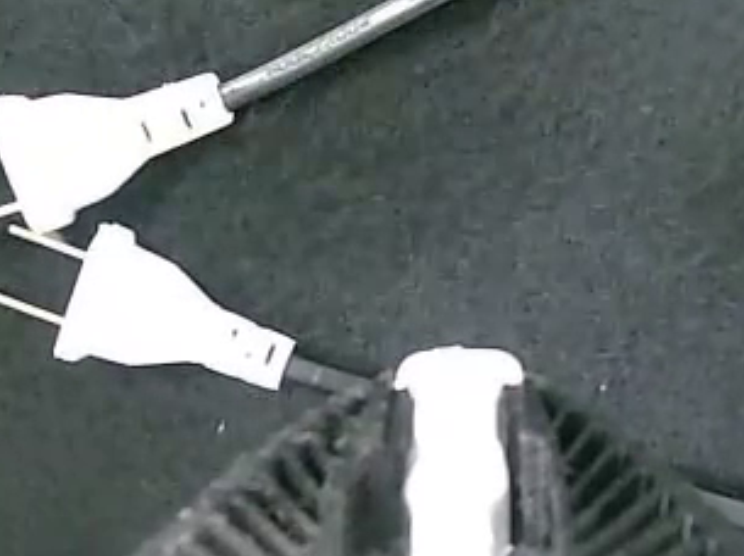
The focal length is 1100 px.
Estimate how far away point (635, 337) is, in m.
0.195
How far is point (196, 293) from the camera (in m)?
0.195
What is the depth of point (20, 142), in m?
0.187
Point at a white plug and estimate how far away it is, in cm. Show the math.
Pixel: (69, 149)
Edge pixels: (72, 95), (84, 207)
Span in pixels = √((84 - 72)² + (207 - 95)²) = 113 px
Actual span ≈ 1.9 cm
Distance from the camera = focal length × actual span / span in pixels = 1100 × 1.9 / 113 = 18.5 cm
